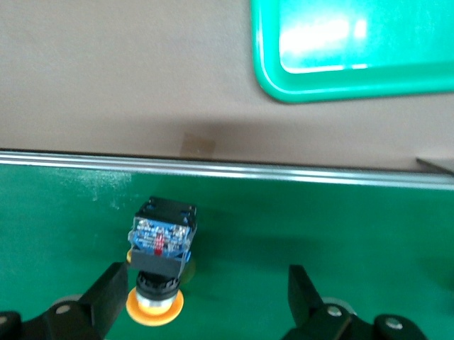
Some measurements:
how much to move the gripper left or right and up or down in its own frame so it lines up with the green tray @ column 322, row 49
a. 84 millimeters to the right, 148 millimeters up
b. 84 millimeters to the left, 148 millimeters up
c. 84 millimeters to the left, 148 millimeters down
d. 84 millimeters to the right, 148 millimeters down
a. 84 millimeters to the right, 148 millimeters up

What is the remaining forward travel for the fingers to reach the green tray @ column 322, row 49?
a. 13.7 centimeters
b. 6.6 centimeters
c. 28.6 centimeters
b. 6.6 centimeters

